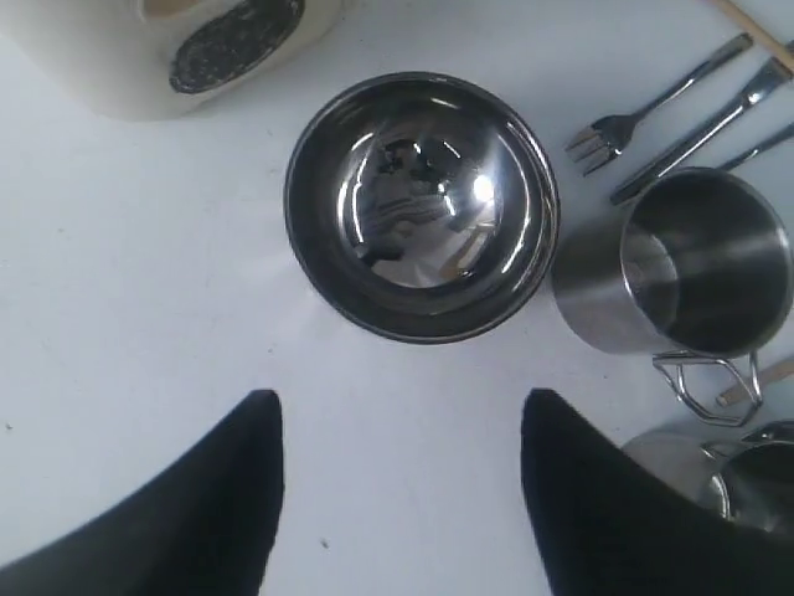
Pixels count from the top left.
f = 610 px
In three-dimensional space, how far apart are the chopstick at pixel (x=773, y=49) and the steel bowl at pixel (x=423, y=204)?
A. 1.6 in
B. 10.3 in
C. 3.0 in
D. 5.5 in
B. 10.3 in
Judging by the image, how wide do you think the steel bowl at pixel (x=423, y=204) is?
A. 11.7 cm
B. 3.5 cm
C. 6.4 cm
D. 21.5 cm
A. 11.7 cm
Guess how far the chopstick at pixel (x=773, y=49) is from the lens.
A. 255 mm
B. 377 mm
B. 377 mm
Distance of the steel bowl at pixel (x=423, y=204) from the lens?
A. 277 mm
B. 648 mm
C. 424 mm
A. 277 mm
